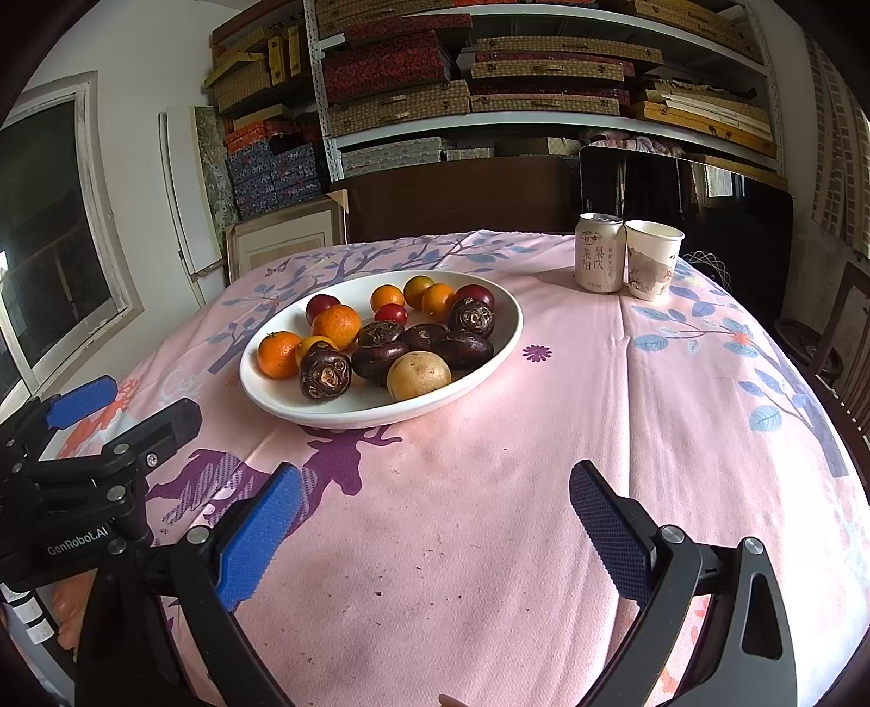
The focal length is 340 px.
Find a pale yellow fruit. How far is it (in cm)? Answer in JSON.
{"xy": [415, 374], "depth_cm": 21.4}
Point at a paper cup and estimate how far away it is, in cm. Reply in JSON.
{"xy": [653, 244], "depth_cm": 28.6}
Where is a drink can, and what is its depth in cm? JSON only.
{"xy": [599, 234], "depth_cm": 32.4}
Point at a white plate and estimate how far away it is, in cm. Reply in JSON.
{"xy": [333, 416], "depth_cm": 19.1}
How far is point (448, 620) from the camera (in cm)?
12.3
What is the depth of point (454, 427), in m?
0.226
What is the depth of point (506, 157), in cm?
95.9
